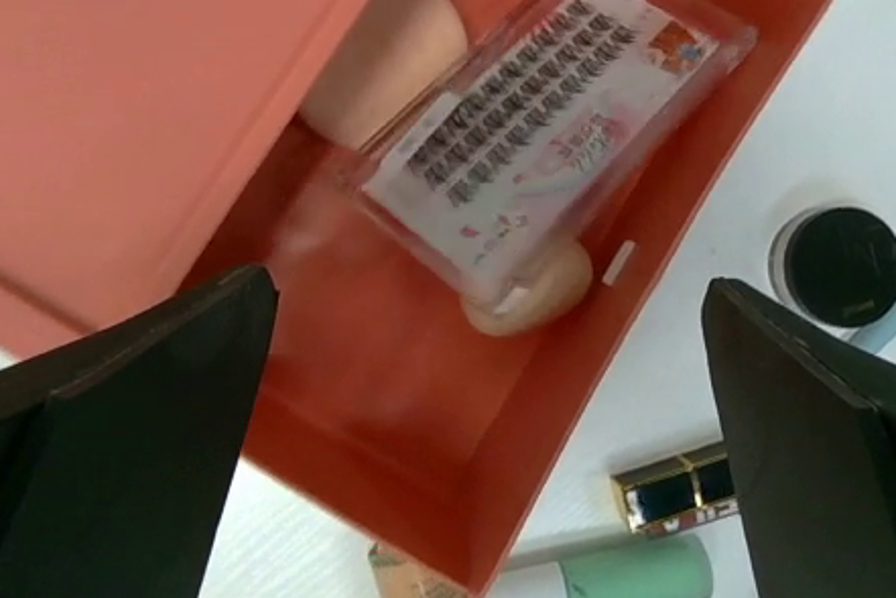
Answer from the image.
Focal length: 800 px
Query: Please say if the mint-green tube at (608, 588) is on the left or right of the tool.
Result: I'm going with right.
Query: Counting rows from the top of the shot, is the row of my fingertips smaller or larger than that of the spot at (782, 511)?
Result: The row number is smaller for the fingertips.
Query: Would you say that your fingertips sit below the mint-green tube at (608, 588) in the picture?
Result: No.
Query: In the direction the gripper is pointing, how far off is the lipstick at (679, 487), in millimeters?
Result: Something like 57mm.
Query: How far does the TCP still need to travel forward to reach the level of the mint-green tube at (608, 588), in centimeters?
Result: Roughly 1.4cm.
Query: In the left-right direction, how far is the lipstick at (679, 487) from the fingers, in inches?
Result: 3.4in right or so.
